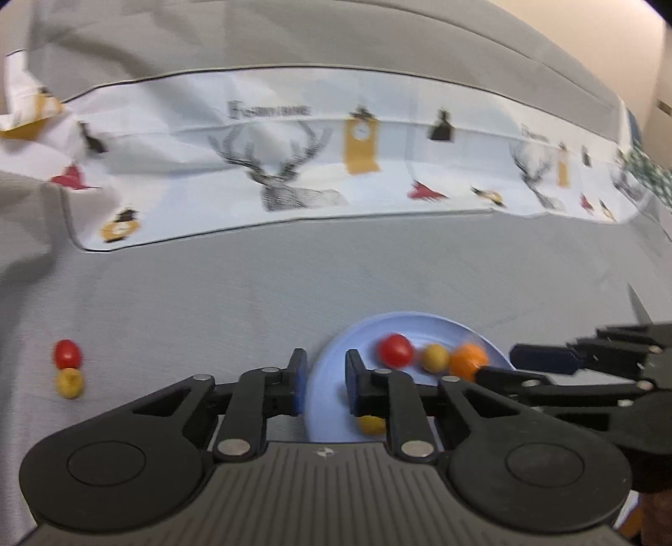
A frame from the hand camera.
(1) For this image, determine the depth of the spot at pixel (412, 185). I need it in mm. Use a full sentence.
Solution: The z-distance from the camera to the spot at pixel (412, 185) is 523 millimeters.
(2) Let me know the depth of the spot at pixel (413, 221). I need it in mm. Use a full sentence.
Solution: The z-distance from the camera to the spot at pixel (413, 221) is 444 millimeters.
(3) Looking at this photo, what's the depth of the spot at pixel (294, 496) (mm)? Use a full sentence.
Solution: The camera is separated from the spot at pixel (294, 496) by 47 millimeters.
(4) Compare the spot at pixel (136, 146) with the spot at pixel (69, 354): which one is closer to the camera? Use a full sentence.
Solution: Looking at the spot at pixel (136, 146) and the spot at pixel (69, 354), the camera sits closer to the spot at pixel (69, 354).
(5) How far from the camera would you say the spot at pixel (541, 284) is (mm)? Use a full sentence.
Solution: The spot at pixel (541, 284) has a depth from the camera of 389 millimeters.
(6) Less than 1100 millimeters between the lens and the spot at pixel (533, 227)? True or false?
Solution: true
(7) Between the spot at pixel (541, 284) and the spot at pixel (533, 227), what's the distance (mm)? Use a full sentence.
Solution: From the spot at pixel (541, 284) to the spot at pixel (533, 227) it is 177 millimeters.
